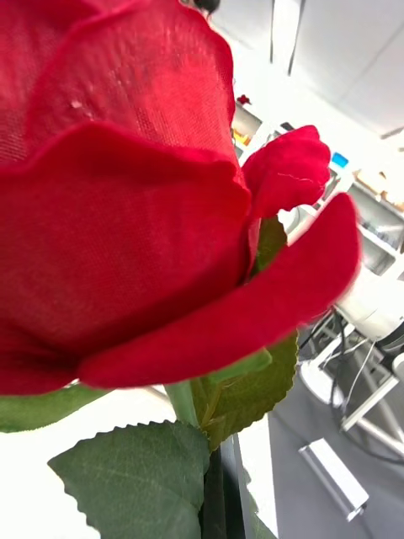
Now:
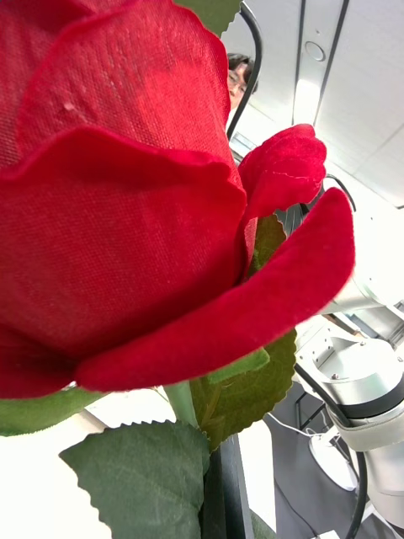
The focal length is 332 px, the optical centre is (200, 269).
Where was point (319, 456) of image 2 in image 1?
[308, 380]
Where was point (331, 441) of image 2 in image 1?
[319, 366]
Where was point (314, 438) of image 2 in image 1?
[303, 365]
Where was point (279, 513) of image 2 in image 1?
[273, 430]
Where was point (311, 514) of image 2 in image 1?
[302, 429]
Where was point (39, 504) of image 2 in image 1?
[50, 427]
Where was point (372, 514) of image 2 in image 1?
[356, 423]
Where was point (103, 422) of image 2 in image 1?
hidden
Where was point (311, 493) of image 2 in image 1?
[302, 411]
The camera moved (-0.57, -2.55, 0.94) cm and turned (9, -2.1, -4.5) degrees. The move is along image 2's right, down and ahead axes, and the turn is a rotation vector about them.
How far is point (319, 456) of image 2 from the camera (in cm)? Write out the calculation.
Same point in image 1: (308, 380)
Lens distortion: small
With the camera's turn undone = (308, 380) rotated by (-9, 2.1, 4.5) degrees = (318, 453)
Disparity in y = 453 - 456 = -3 px, too small to triangulate
Depth ≈ 255.1 cm
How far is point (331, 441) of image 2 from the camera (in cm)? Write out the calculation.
Same point in image 1: (319, 366)
Lens distortion: small
With the camera's turn undone = (319, 366) rotated by (-9, 2.1, 4.5) degrees = (330, 438)
Disparity in y = 438 - 441 = -3 px, too small to triangulate
Depth ≈ 282.3 cm
